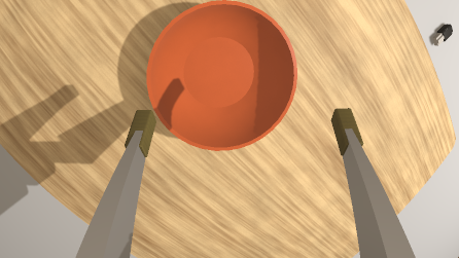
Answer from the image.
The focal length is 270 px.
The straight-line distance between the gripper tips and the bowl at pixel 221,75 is 96 mm.
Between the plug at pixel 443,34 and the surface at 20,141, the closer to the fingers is the surface at 20,141.
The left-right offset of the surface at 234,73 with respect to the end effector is 8 mm left.
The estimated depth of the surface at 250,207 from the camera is 268 mm.
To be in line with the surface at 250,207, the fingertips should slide 7 mm right.
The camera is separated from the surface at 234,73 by 228 mm.
